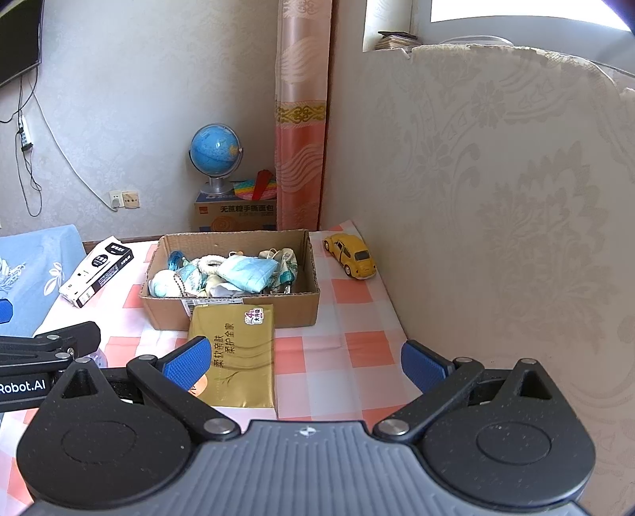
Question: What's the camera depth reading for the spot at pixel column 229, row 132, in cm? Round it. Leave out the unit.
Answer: 102

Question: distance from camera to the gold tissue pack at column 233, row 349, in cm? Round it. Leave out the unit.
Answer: 28

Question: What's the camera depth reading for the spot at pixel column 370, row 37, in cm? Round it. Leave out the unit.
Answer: 44

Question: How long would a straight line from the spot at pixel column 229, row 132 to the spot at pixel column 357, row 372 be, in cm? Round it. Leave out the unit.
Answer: 101

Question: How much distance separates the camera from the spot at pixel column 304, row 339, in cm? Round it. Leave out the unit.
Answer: 37

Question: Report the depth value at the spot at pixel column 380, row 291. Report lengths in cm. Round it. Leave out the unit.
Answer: 45

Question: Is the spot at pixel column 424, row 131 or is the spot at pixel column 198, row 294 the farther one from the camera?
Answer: spot at pixel column 198, row 294

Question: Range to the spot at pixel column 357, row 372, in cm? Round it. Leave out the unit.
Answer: 33

